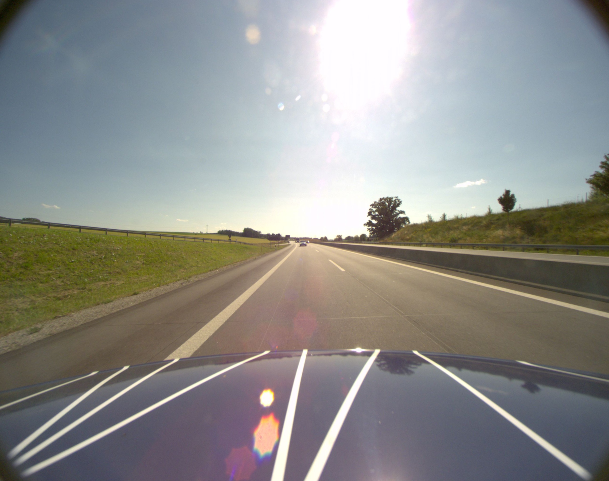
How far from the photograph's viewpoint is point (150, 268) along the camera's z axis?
1269cm

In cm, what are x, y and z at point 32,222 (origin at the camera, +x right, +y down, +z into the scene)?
(-2135, -162, 1674)

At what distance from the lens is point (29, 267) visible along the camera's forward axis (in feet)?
26.8

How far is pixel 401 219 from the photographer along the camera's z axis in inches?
3093

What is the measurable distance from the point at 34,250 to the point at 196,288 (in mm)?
7835

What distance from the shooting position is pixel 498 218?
33252mm

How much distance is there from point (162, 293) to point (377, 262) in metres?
12.0

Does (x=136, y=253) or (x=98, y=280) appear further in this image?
(x=136, y=253)

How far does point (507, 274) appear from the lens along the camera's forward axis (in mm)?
6955

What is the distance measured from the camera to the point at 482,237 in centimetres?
3106

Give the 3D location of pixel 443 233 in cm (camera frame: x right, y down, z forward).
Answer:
(2681, -185, 4166)

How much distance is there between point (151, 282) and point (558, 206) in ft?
141

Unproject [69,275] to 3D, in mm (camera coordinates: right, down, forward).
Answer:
(-9928, 1372, 8990)

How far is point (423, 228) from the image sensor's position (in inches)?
2074

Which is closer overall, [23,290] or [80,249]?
[23,290]

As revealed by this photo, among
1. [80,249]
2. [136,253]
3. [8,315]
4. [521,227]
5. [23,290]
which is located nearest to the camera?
[8,315]

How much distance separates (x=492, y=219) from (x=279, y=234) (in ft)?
140

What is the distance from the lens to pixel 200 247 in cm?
2260

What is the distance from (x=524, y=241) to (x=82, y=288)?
37.1m

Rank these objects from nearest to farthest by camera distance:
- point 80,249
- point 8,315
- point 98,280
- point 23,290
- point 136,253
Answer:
point 8,315 < point 23,290 < point 98,280 < point 80,249 < point 136,253

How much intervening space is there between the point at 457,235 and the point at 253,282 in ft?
132

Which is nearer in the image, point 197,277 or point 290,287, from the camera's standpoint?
point 290,287

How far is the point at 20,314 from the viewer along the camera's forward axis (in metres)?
6.18
